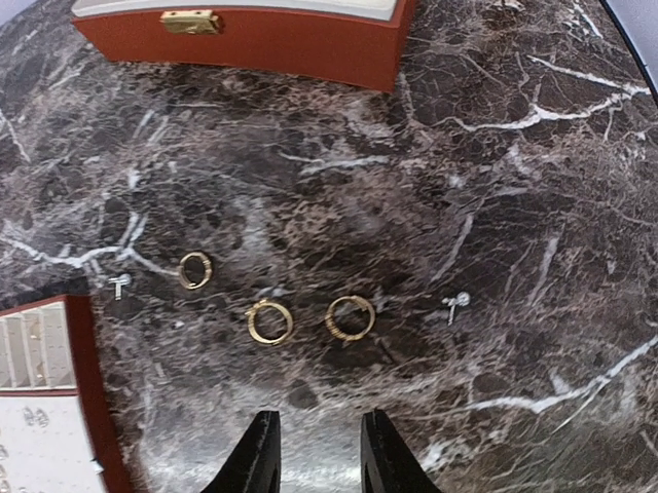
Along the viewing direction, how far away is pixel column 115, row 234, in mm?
Approx. 200 mm

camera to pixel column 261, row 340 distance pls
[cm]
Approx. 17.7 cm

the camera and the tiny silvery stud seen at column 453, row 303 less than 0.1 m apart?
No

